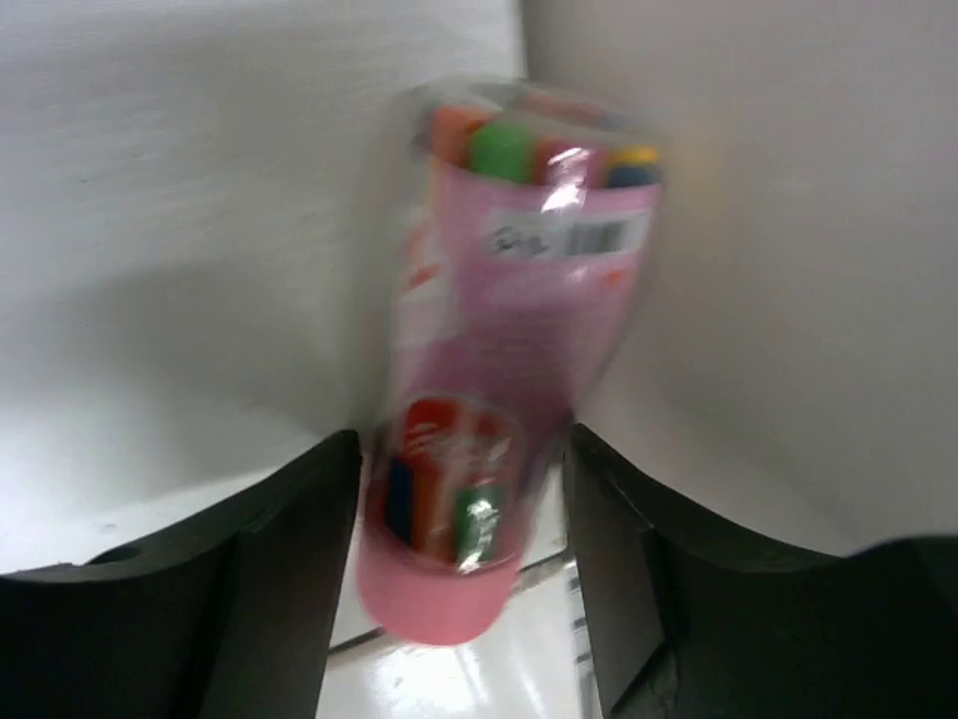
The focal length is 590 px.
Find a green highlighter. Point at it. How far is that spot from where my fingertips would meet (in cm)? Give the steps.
Where the fingertips would meet: pixel (461, 440), depth ≈ 14.9 cm
Green highlighter: pixel (500, 146), depth ≈ 9.7 cm
Ahead = object depth - fingertip depth = 9.7 - 14.9 = -5.2 cm
Right of the fingertips ≈ 0.8 cm
Down from the fingertips ≈ -5.5 cm
Total distance = √(ahead² + right² + down²) = √((-5.2)² + 0.8² + (-5.5)²) = 7.6 cm
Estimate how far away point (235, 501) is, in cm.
9.7
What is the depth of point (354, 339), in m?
0.137
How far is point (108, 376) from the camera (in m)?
0.122
